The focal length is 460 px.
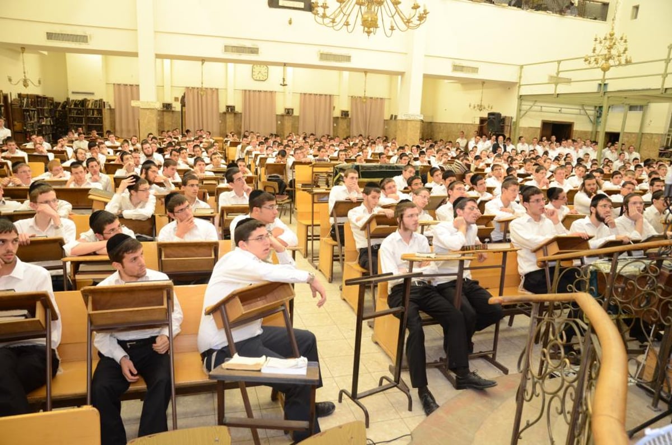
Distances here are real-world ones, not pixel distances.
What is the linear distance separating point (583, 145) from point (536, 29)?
15.0ft

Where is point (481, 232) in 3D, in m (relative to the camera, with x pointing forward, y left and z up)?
(4.53, -1.45, -0.10)

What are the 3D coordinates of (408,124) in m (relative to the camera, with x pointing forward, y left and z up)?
(15.52, -2.46, 3.34)

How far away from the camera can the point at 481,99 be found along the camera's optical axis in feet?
59.7

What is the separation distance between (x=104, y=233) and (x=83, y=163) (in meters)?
4.82

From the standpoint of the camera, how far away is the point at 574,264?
4.38 metres

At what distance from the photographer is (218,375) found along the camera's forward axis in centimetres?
185

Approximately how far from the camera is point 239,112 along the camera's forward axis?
1902 cm

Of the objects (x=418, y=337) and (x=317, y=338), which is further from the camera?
(x=317, y=338)

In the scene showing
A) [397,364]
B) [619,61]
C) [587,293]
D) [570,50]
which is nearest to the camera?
[587,293]

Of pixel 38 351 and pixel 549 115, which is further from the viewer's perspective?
pixel 549 115

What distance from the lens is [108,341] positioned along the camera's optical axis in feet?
8.41

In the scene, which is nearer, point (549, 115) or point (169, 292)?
point (169, 292)

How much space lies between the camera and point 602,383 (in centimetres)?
130

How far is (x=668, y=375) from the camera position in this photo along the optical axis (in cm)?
321

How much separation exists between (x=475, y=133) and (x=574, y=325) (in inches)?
683

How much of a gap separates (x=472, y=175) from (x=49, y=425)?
682cm

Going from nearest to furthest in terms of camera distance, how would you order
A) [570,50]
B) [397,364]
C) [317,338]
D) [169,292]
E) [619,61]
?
[169,292] < [397,364] < [317,338] < [619,61] < [570,50]

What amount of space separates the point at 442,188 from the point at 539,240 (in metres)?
3.37

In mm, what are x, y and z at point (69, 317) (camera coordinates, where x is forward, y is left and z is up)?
(2762, 1609, -574)

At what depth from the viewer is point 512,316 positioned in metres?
4.57

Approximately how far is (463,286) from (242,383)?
2.18 m

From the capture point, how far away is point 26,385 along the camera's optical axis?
2387 mm
